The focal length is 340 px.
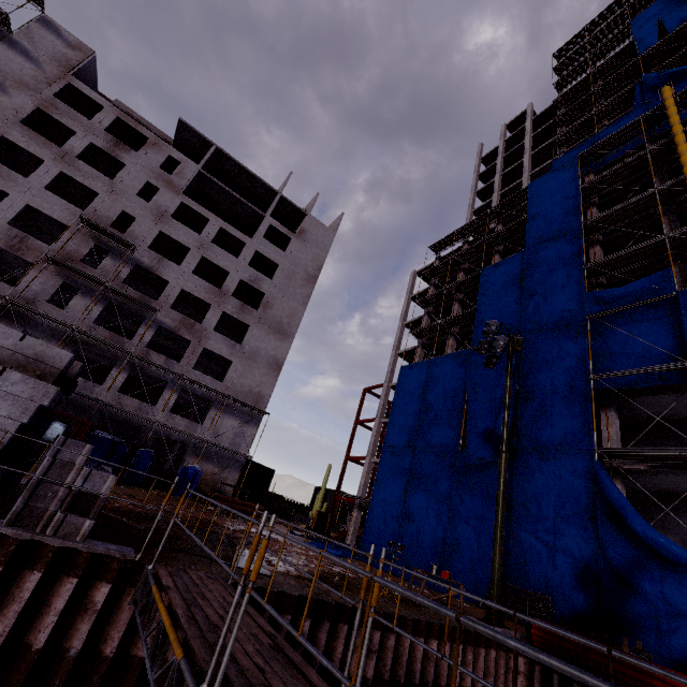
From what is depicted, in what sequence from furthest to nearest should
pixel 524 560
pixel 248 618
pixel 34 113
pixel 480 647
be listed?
pixel 34 113 > pixel 524 560 > pixel 480 647 > pixel 248 618

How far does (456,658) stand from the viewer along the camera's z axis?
1.49m

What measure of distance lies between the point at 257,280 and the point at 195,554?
30.3 metres

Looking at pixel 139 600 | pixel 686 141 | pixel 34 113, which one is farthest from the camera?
pixel 34 113

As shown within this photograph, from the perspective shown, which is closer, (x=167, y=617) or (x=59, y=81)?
(x=167, y=617)

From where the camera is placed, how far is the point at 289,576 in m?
8.99

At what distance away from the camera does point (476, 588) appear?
59.1 ft

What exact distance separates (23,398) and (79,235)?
27958 millimetres

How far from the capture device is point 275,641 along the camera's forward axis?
14.2 ft

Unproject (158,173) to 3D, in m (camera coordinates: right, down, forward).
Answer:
(-17.38, -15.97, 32.25)

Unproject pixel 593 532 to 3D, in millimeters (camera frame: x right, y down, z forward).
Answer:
(11074, 8407, 15242)

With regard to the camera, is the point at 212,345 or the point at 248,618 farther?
the point at 212,345

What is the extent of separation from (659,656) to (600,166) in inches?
1230

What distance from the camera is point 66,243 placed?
2659 centimetres

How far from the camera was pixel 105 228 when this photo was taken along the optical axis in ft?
93.9

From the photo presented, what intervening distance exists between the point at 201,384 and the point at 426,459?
61.3 ft

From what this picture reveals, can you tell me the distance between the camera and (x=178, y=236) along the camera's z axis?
31.9 m

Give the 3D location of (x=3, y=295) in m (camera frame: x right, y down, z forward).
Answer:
(-22.36, -3.14, 22.61)

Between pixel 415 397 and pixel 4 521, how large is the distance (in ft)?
86.1

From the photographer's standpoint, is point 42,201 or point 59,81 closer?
point 42,201

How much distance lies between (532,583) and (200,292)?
31.5m

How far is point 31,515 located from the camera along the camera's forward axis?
5719mm

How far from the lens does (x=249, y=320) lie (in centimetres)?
3381
